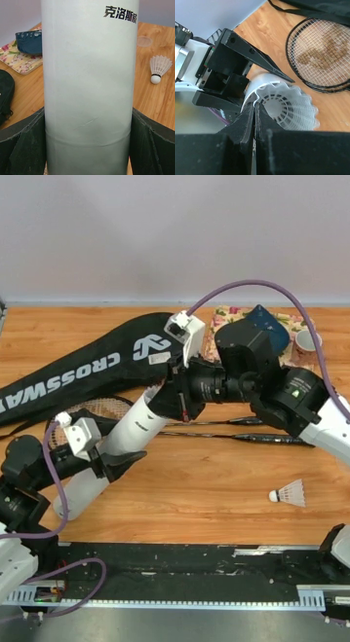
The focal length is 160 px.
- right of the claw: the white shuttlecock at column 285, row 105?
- Yep
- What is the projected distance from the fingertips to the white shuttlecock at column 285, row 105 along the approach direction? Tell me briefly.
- Still 0.3 inches.
